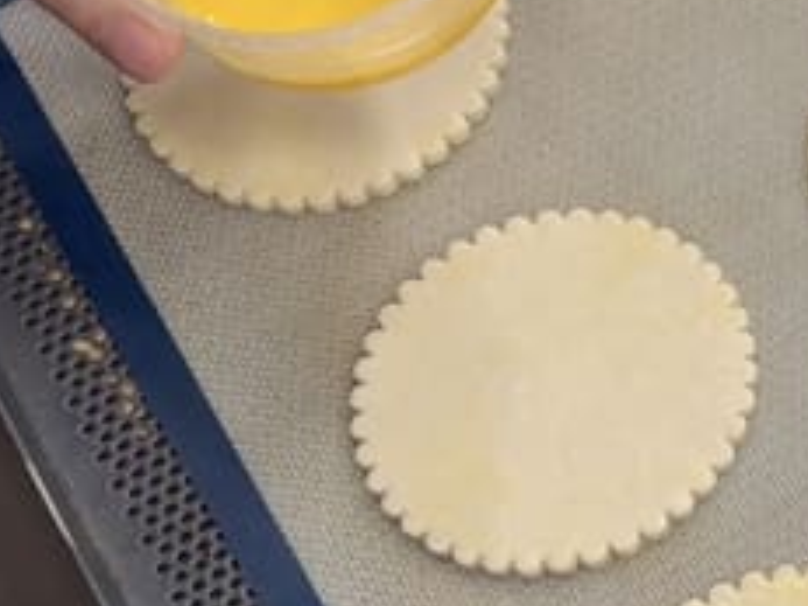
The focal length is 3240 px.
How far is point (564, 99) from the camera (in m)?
0.881
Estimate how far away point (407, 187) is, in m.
0.871
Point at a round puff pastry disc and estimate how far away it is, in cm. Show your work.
Pixel: (554, 394)
Opposite edges: (369, 474), (739, 306)
Apparent span = sqrt((739 - 369)^2 + (474 - 306)^2) = 406 px
True span: about 10.6 cm
Distance from the camera = focal length * true span / apparent span = 3240 * 10.6 / 406 = 84.6 cm
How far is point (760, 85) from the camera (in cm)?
88.4
